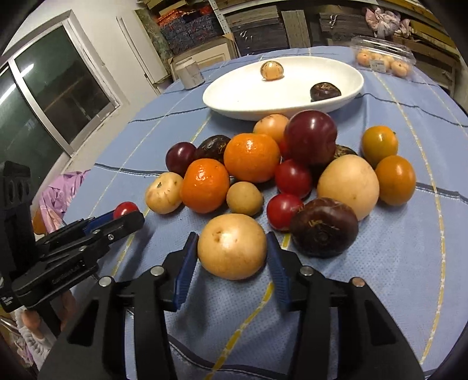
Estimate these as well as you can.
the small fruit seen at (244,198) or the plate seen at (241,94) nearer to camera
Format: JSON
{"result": "small fruit"}

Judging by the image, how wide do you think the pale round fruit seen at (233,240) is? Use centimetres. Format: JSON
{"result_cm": 4.2}

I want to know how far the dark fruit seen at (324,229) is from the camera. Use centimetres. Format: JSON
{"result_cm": 8.4}

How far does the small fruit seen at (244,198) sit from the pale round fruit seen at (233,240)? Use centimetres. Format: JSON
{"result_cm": 4.2}

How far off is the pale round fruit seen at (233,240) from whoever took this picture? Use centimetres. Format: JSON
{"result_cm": 9.8}

